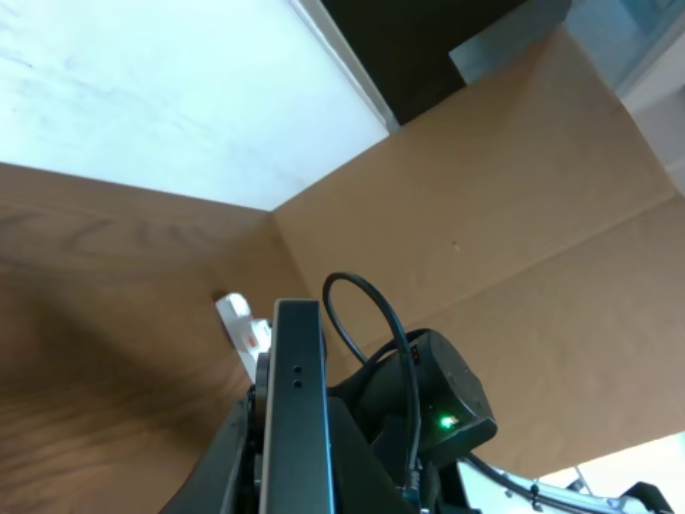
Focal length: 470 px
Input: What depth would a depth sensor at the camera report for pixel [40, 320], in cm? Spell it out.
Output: forty-four centimetres
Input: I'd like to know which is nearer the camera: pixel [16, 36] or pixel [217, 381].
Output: pixel [16, 36]
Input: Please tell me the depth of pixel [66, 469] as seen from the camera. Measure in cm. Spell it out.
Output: thirty-nine centimetres
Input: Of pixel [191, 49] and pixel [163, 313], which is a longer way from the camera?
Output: pixel [163, 313]
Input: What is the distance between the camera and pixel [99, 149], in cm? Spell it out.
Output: fifty-seven centimetres
